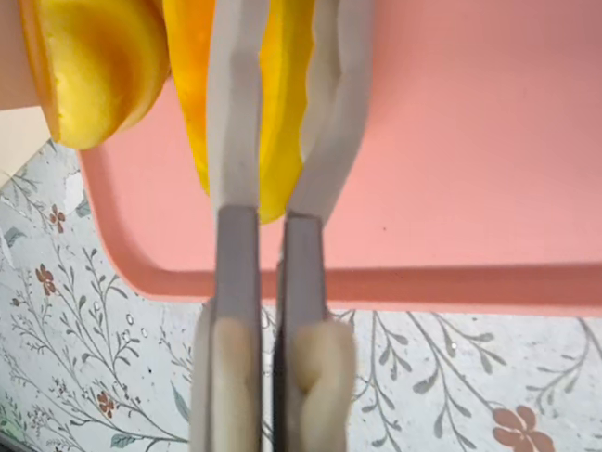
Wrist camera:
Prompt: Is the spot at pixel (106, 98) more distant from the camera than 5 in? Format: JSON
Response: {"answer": true}

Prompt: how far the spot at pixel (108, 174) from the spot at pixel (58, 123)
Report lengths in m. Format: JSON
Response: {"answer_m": 0.088}

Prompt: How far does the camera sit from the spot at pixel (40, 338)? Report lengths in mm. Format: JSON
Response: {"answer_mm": 384}

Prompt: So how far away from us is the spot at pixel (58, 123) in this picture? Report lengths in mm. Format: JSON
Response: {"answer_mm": 197}

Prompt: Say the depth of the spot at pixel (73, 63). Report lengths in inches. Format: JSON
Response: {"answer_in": 7.2}

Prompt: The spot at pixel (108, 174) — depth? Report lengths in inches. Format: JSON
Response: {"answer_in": 11.2}

